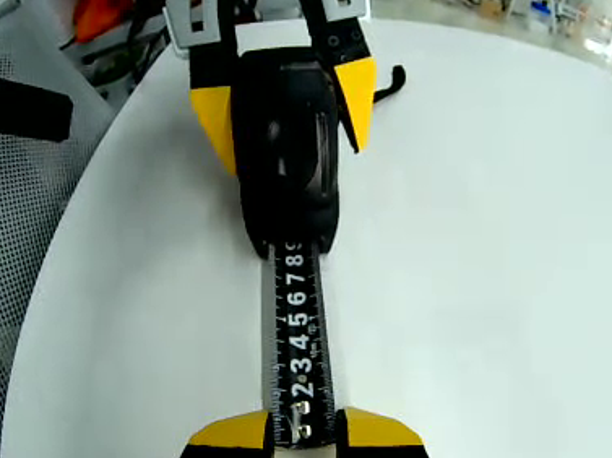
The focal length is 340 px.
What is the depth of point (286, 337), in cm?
13.2
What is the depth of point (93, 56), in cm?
95.0
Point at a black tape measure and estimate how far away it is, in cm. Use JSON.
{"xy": [299, 379], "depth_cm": 11.8}
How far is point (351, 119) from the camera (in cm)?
16.8
